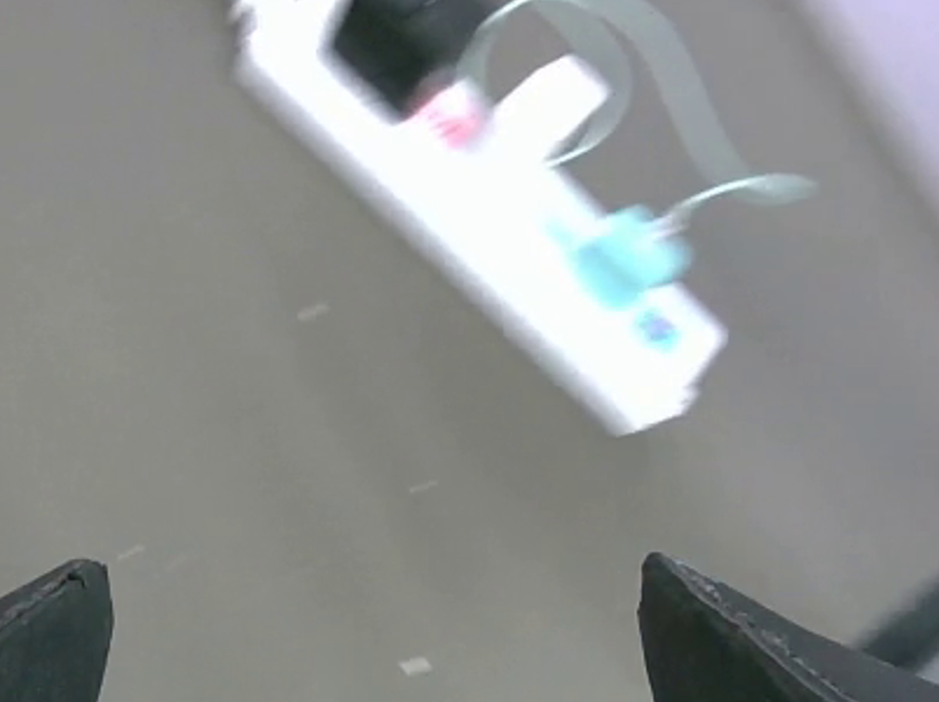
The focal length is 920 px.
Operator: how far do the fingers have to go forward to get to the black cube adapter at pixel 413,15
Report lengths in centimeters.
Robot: The approach-axis offset between the TCP and the black cube adapter at pixel 413,15 is 37.2 centimeters.
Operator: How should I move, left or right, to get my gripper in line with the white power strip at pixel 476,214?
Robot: Aligning the TCP with the white power strip at pixel 476,214 requires a shift to the right.
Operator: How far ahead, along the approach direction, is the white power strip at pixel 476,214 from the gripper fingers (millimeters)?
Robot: The forward distance from the fingertips along the gripper's axis to the white power strip at pixel 476,214 is 344 millimeters.
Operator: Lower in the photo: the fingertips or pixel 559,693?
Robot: Pixel 559,693 is lower in the photo.
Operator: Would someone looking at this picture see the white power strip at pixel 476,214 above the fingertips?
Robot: Yes.
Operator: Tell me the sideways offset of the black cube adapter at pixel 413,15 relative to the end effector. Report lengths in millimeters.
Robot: To line the gripper up with the black cube adapter at pixel 413,15, it needs to move 19 millimeters right.
